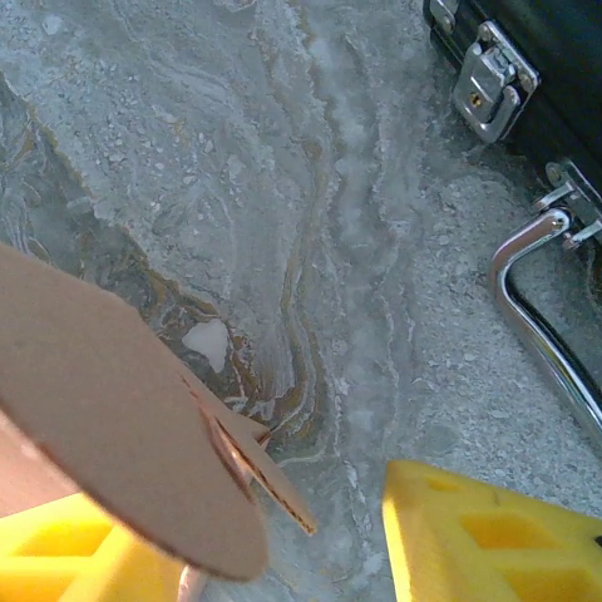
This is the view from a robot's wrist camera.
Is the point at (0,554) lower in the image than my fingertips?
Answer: yes
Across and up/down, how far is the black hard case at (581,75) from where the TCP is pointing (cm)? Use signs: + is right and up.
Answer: 8.0, 7.1
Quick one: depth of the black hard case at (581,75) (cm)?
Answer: 13.1
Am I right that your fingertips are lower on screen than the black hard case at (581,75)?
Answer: yes
